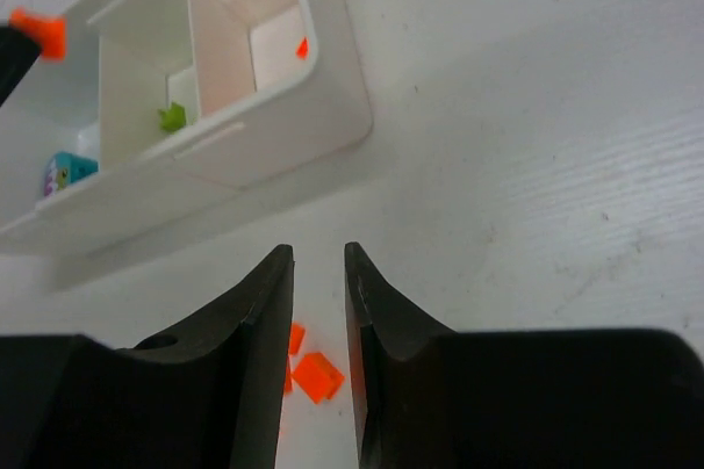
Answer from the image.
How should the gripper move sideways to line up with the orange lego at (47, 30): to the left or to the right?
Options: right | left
left
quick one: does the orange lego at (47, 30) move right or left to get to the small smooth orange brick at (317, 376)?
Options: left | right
right
